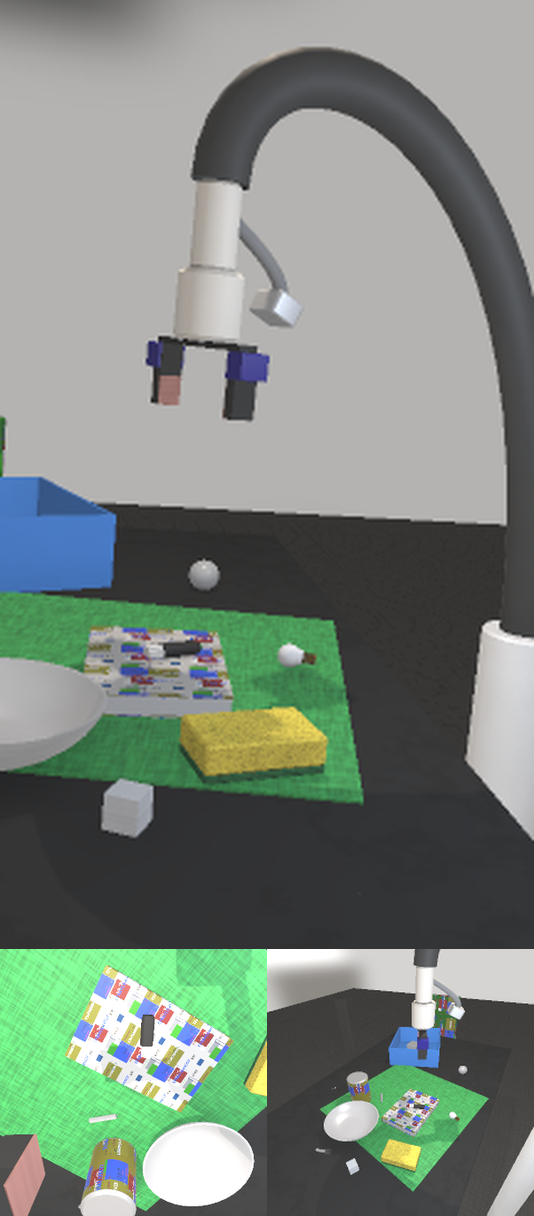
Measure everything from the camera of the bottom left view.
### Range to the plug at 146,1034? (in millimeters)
About 306 mm.

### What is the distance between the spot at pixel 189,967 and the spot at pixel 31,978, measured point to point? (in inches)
About 7.6 in.

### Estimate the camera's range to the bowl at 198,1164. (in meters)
About 0.433 m.

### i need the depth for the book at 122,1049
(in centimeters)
About 32.8 cm.

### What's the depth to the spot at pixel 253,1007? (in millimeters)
About 320 mm.

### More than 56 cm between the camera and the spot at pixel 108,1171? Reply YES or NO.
NO.

